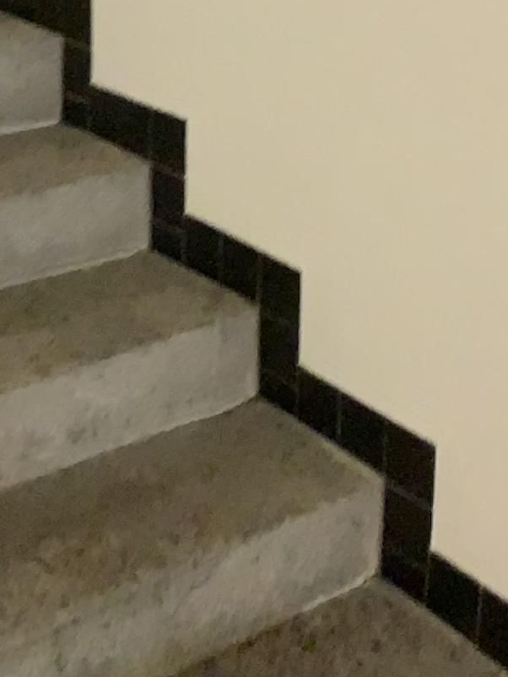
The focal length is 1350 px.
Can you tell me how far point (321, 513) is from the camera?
6.35 feet

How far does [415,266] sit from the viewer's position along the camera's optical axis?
1.83 m

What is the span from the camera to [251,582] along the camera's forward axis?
1.91 metres

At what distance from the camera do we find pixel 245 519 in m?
1.90

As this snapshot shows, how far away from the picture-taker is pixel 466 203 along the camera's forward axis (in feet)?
5.66

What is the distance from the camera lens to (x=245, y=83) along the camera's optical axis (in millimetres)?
2029

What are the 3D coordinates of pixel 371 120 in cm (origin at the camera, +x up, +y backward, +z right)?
(30, -183, 16)

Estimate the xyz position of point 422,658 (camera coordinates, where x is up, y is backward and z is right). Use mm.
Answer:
(-429, -1914, 228)

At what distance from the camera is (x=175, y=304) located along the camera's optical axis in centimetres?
216

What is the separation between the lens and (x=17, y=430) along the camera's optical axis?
1.92 meters

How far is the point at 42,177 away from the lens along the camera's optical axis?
221 centimetres
